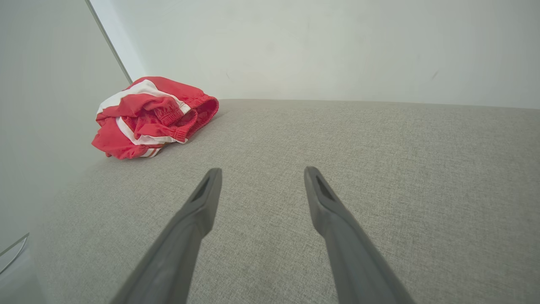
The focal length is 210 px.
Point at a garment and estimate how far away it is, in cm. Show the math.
Location: (152, 116)
Edges: (100, 150), (197, 88)
Size in the image = √((197 − 100)² + (150 − 88)²) = 115 px
True size ≈ 20.7 cm
Distance from the camera = focal length × true size / size in the image = 210 × 20.7 / 115 = 37.8 cm
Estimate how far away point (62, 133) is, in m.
0.783
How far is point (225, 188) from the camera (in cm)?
23.2
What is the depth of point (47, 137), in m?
0.748
